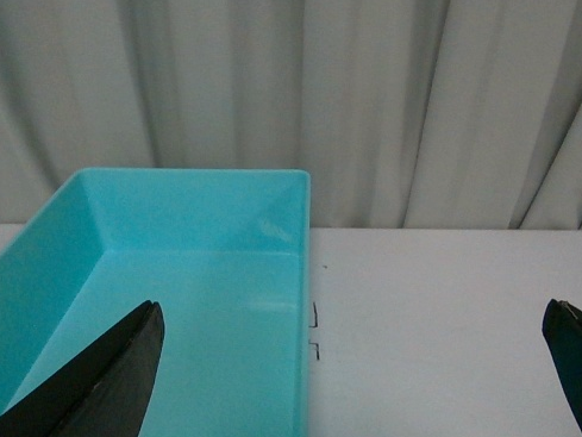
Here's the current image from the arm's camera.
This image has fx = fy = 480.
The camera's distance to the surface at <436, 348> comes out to 42.4 cm.
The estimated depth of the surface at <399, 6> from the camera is 42.2 cm.
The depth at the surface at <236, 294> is 47.8 cm.
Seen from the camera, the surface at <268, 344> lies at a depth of 42.3 cm.
